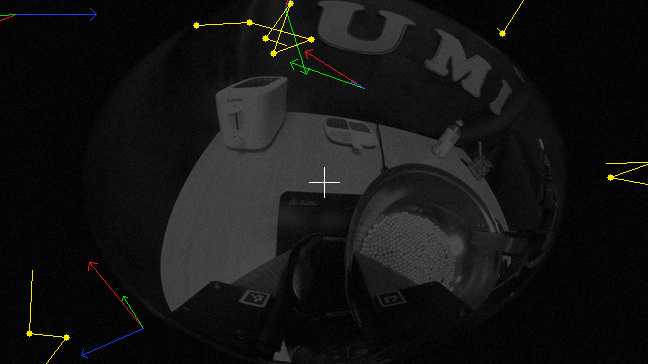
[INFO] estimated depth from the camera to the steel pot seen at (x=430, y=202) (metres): 0.20
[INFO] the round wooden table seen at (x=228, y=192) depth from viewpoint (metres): 0.27
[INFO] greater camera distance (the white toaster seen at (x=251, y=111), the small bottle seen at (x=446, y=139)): small bottle
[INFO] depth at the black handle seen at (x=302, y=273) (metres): 0.09
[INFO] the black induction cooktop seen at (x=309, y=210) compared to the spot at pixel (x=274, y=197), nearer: black induction cooktop seen at (x=309, y=210)
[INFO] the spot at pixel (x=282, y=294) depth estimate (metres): 0.07
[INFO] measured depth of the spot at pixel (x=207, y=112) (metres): 0.38
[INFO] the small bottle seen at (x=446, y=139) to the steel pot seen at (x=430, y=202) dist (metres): 0.43
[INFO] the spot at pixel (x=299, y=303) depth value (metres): 0.07
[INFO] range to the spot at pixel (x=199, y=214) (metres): 0.23
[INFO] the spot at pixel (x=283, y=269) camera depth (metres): 0.10
